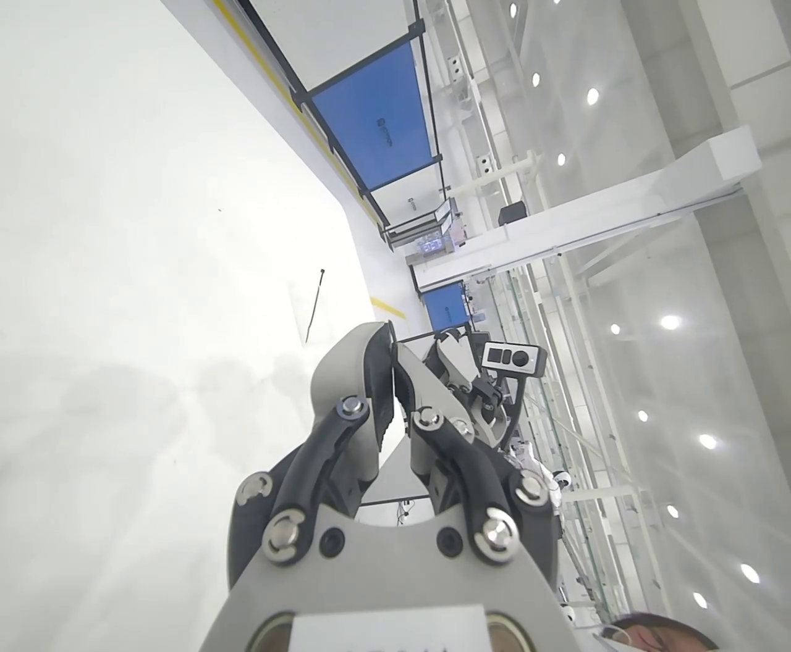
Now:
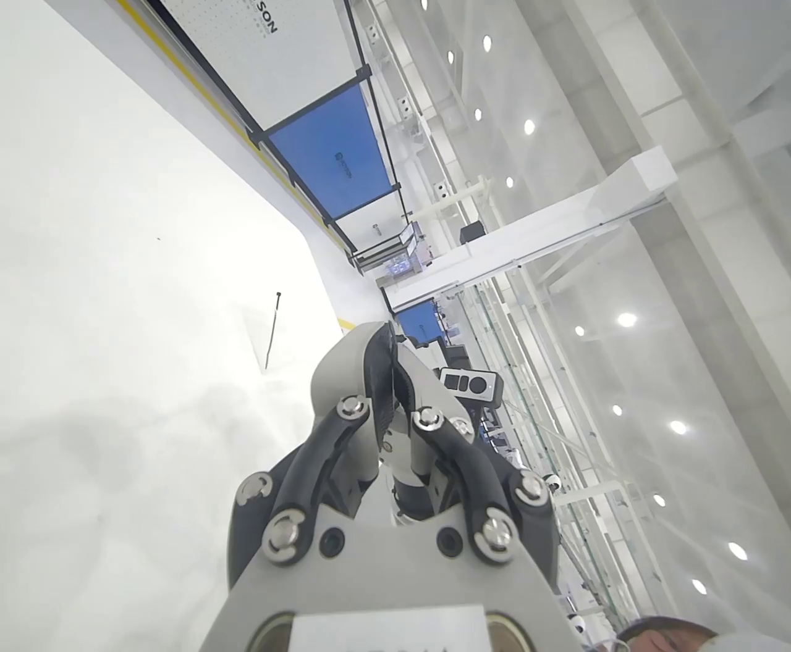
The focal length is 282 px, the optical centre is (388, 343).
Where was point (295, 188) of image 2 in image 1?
[333, 154]
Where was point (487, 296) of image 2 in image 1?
[520, 283]
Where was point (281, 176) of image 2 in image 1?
[321, 141]
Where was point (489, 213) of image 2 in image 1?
[533, 194]
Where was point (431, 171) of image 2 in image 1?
[475, 143]
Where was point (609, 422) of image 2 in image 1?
[632, 427]
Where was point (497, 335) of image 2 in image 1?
[524, 325]
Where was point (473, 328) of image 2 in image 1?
[499, 316]
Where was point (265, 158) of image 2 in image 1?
[307, 122]
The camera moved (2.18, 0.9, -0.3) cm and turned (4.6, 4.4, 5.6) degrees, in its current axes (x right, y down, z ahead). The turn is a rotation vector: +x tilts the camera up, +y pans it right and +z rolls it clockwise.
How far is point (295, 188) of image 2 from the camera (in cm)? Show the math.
In image 1: (333, 154)
Lens distortion: small
With the camera's turn undone = (333, 154) rotated by (-4.6, -4.4, -5.6) degrees = (297, 189)
Shift in x = 297 - 295 = 2 px, too small to triangulate
Depth by eye ~ 261.6 cm
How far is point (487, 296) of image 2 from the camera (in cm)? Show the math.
In image 1: (520, 283)
Lens distortion: small
With the camera's turn undone = (520, 283) rotated by (-4.6, -4.4, -5.6) degrees = (488, 297)
Shift in x = 488 - 487 = 1 px, too small to triangulate
Depth by eye ~ 499.8 cm
